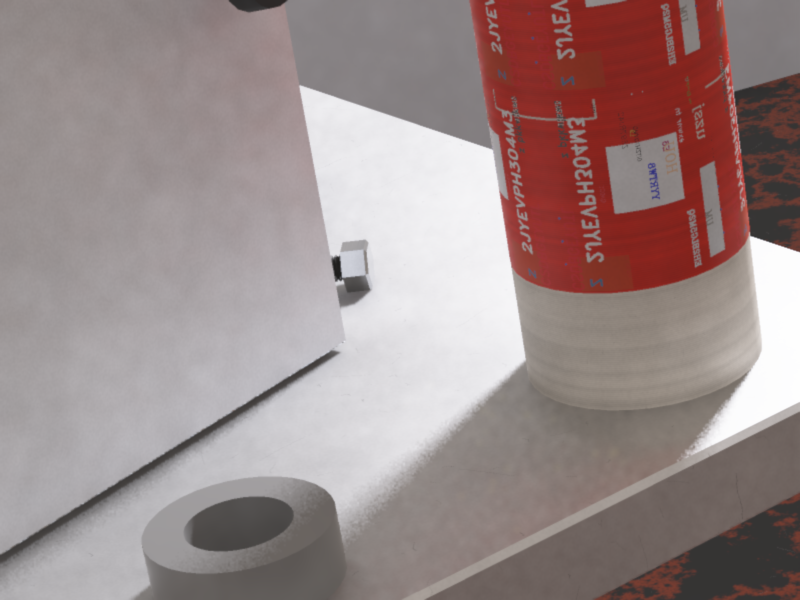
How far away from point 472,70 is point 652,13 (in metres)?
2.83

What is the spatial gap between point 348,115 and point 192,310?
0.28m

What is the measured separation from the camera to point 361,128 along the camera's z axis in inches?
45.35

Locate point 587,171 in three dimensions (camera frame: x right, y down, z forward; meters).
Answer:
(0.056, -0.038, 0.850)

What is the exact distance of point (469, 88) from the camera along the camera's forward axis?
3.66 metres

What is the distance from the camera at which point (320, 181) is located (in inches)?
43.48

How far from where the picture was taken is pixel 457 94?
3.66 meters

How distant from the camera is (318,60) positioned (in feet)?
11.74

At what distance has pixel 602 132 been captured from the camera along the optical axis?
0.84 m

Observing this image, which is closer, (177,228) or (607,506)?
(607,506)

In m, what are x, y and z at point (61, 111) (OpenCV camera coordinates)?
(-0.100, -0.056, 0.844)

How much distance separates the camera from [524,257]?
88.0 centimetres

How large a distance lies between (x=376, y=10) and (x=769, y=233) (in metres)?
0.59

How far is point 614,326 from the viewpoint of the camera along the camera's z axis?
87.0 cm

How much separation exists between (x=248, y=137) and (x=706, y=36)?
0.15 m

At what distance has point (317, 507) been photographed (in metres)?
0.81

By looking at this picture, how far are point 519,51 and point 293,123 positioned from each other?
105 millimetres

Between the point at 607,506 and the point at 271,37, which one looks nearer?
the point at 607,506

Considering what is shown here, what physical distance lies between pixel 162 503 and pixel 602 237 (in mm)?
157

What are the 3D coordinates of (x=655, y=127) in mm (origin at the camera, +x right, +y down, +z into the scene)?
(76, -51, 844)
